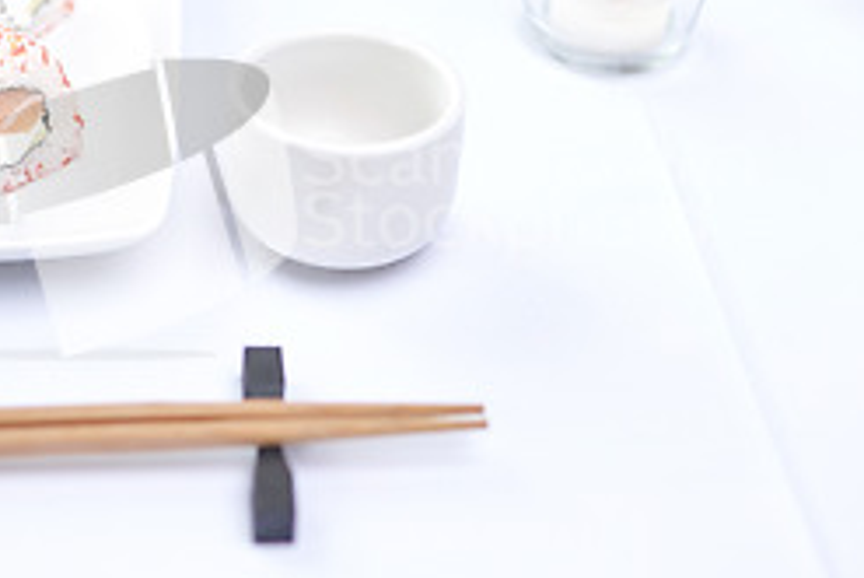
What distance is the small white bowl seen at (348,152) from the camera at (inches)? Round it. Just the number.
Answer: 23
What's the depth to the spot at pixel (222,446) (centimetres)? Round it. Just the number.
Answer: 57
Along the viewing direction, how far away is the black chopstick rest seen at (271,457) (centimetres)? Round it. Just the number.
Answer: 57
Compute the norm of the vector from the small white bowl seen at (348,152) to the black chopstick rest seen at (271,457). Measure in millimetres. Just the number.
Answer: 81
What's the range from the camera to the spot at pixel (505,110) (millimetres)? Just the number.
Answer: 690
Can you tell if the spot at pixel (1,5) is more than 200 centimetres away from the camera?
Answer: Nope
